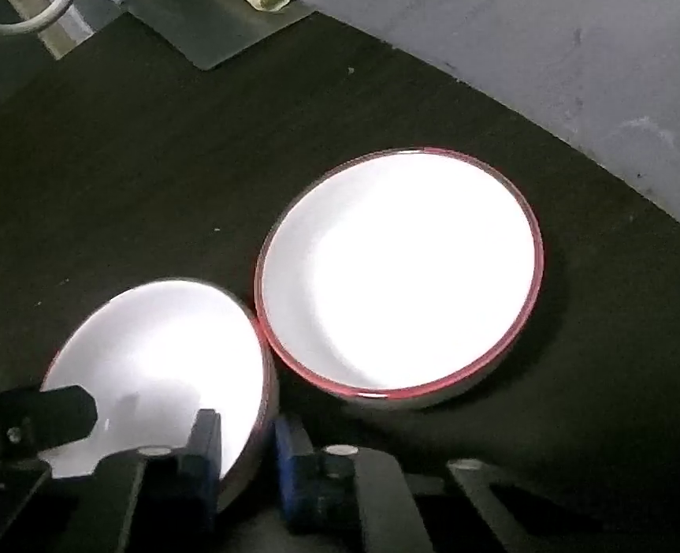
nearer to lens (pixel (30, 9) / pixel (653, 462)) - pixel (653, 462)
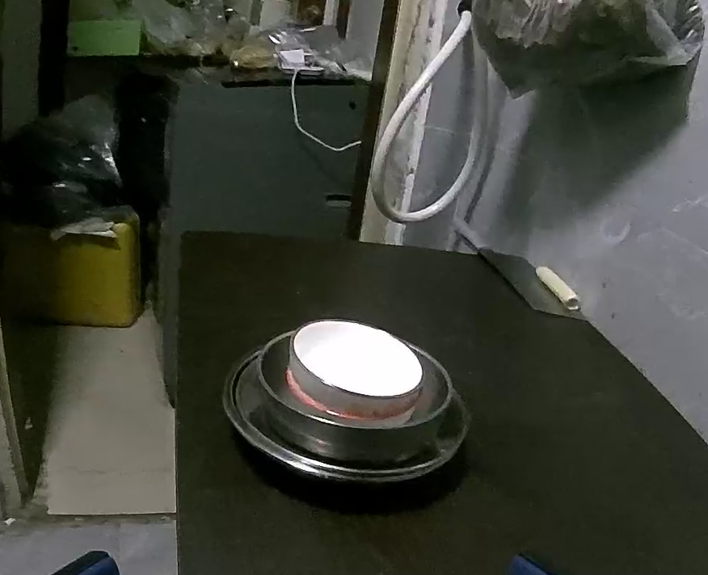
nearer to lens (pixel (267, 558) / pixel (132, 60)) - pixel (267, 558)
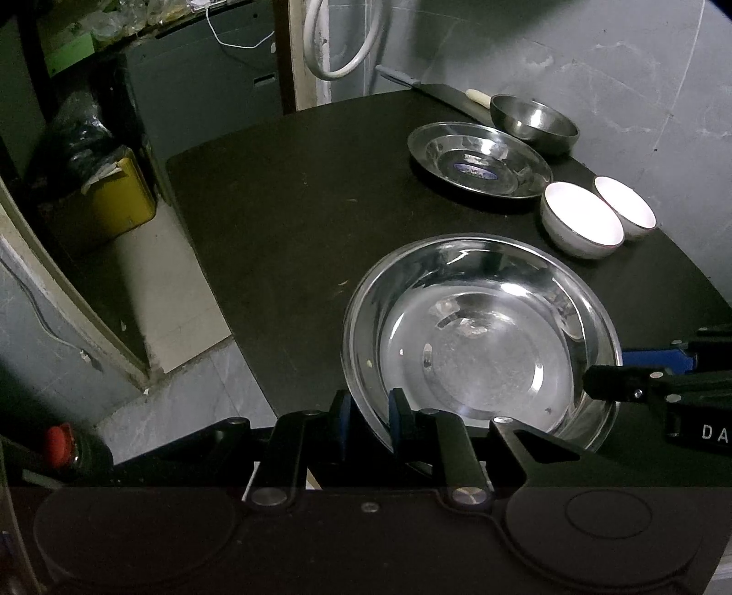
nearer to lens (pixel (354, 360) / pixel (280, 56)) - pixel (354, 360)
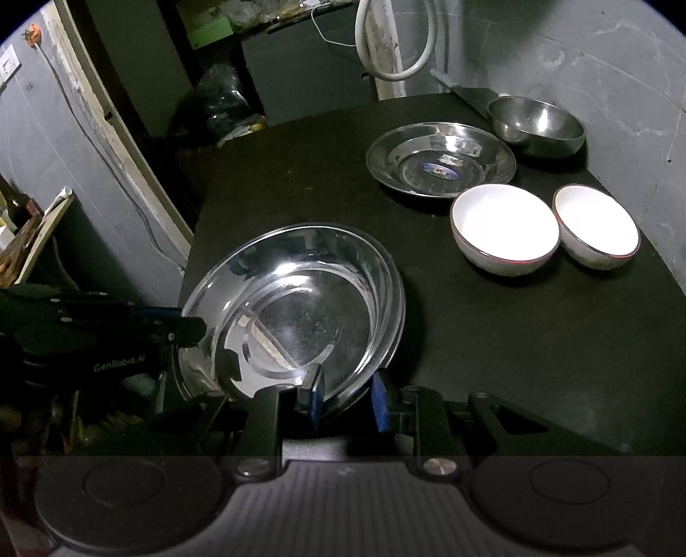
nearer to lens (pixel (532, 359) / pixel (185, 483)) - pixel (185, 483)
